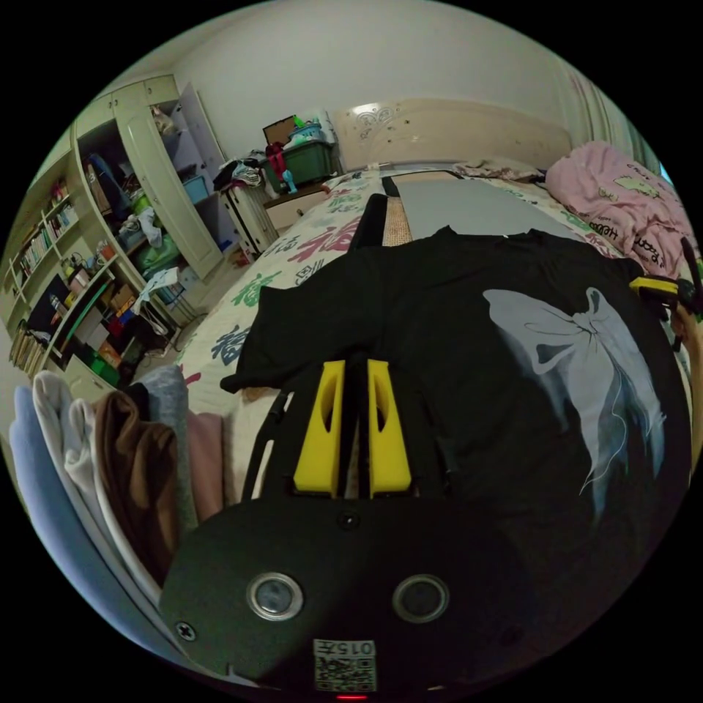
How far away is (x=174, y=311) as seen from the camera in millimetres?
1321

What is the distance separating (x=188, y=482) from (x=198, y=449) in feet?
0.144

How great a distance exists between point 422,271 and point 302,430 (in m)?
0.235

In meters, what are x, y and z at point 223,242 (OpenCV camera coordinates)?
(-1.587, -1.410, 1.977)

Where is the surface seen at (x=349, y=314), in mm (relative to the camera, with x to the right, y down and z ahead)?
(-5, -47, 216)

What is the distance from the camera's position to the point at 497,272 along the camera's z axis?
0.211m

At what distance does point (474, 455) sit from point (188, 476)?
211 mm

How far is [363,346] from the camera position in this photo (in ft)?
0.625

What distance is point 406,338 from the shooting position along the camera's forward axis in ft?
0.604

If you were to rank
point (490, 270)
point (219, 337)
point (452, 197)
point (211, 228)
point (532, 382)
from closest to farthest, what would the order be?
point (532, 382)
point (490, 270)
point (219, 337)
point (452, 197)
point (211, 228)

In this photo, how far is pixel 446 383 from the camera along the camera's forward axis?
0.152 meters

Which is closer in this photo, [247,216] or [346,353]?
[346,353]

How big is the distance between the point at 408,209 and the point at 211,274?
204.0cm

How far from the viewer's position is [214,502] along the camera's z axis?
130 millimetres

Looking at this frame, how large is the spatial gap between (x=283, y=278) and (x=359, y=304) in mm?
200

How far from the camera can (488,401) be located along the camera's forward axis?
0.134 metres

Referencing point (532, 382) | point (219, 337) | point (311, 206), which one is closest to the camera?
point (532, 382)

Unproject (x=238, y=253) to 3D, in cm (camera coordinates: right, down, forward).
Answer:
(-118.2, -107.9, 175.1)

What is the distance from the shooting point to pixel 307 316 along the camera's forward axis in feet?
0.772

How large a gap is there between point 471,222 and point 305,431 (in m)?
0.476

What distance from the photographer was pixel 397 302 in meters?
0.211

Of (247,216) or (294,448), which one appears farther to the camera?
(247,216)

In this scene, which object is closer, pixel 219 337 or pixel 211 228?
pixel 219 337
